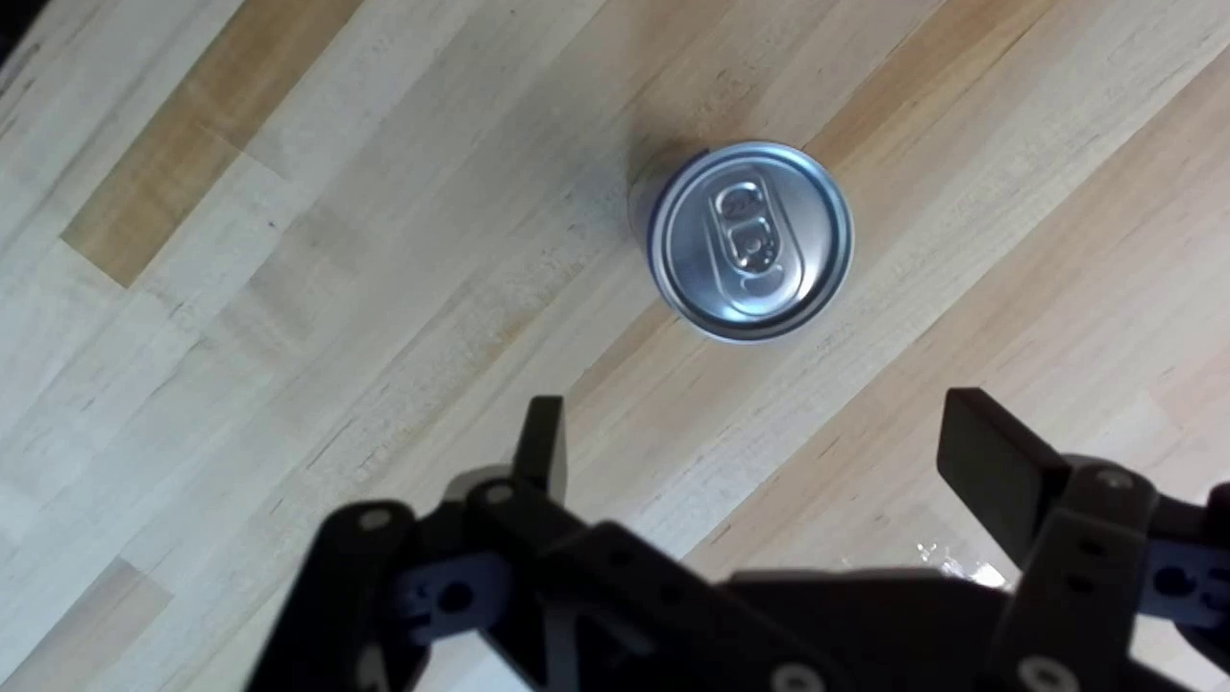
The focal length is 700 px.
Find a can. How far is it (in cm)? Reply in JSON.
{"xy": [736, 208], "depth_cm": 17.6}
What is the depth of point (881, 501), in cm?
34.6
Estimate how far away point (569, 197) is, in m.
0.30
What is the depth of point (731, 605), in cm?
8.0
